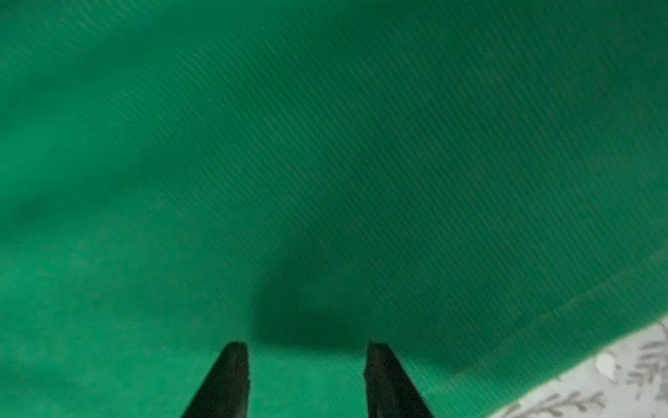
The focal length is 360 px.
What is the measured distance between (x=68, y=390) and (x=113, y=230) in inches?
2.08

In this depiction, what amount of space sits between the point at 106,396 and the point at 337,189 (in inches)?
3.64

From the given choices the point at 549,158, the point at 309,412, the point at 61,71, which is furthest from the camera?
the point at 309,412

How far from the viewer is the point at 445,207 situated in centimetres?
9.7

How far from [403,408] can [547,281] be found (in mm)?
59

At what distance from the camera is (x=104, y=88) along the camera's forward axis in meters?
0.08

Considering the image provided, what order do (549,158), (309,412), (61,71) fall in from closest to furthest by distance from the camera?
(61,71)
(549,158)
(309,412)

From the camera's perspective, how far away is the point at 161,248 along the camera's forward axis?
0.10 meters

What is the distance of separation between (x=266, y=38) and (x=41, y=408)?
123 mm

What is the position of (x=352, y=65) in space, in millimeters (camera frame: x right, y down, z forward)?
(4, -33, 82)

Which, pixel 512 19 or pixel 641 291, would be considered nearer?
pixel 512 19

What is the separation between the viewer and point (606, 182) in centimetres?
9.8

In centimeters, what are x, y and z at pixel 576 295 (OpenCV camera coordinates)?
(6.9, 2.2, 11.0)

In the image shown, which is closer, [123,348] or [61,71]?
[61,71]

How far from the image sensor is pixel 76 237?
0.09 metres

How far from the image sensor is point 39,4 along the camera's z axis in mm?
68

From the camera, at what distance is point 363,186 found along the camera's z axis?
0.09m

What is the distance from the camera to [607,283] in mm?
109

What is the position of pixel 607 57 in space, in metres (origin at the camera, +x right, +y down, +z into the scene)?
(0.066, -0.035, 0.087)

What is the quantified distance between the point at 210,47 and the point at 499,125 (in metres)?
0.07

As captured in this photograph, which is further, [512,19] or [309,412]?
[309,412]

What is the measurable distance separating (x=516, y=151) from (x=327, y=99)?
5.0cm

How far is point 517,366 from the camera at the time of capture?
0.381 ft
